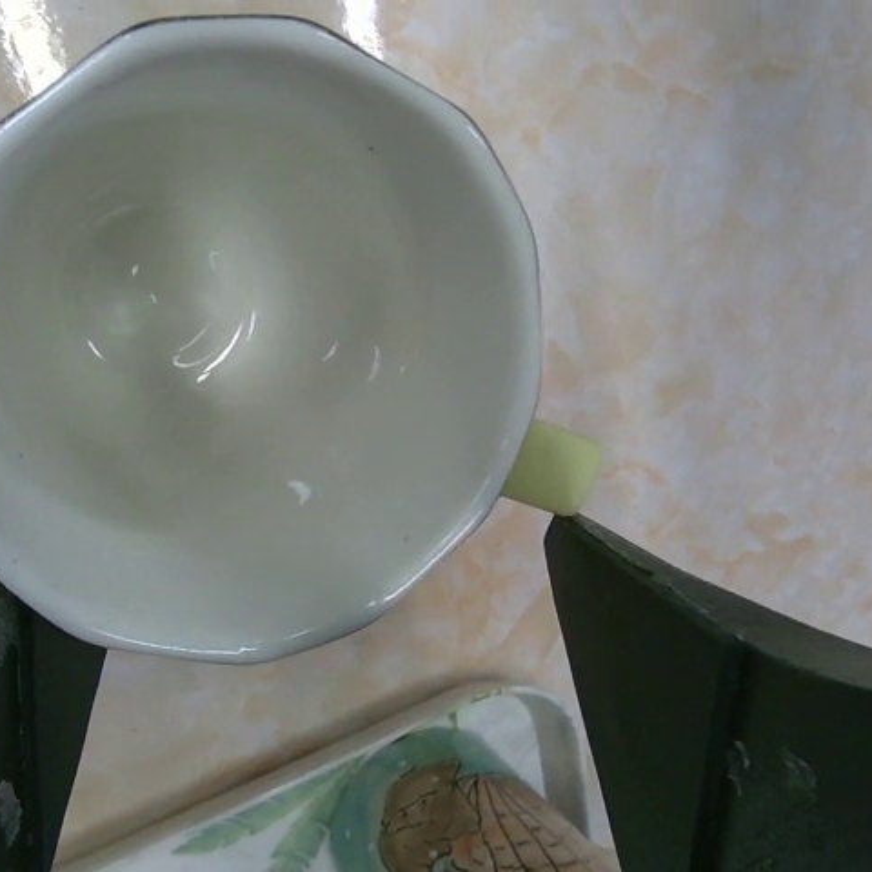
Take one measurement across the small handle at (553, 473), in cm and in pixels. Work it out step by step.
Real span ≈ 1.4 cm
Opposite edges: (540, 507), (571, 431)
Apparent span = √((571 - 540)² + (507 - 431)²) = 82 px
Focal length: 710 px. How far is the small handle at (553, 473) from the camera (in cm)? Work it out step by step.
Depth = focal length · real span / apparent span = 710 · 1.4 / 82 = 12.1 cm
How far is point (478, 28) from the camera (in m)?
0.203
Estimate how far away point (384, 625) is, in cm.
24.9
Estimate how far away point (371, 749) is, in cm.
25.5
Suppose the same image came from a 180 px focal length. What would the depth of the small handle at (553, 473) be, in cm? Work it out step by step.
Depth = focal length · real span / apparent span = 180 · 1.4 / 82 = 3.1 cm
